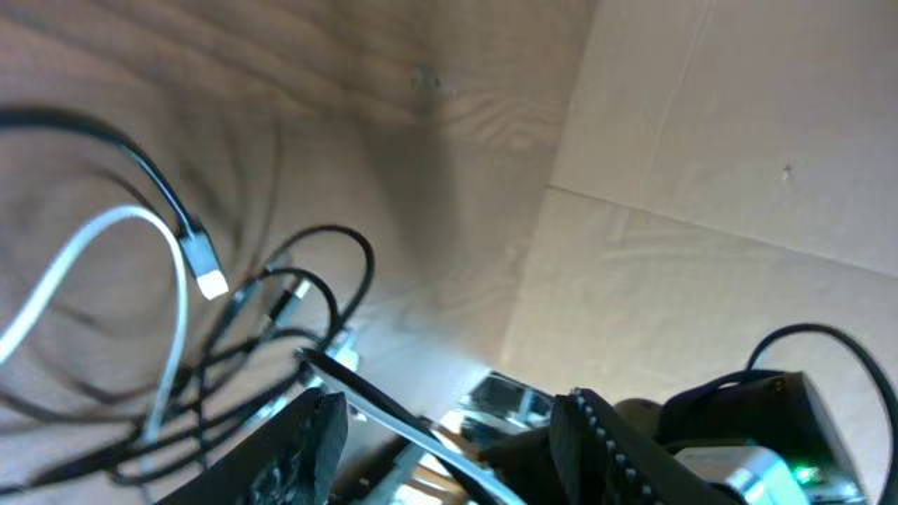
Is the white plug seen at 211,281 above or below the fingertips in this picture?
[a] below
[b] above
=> b
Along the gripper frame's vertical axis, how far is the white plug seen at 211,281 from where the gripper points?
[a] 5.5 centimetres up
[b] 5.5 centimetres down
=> b
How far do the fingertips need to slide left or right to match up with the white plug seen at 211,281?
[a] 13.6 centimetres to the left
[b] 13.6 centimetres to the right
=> a
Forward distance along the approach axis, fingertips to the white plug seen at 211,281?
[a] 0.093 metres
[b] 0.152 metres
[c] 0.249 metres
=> b
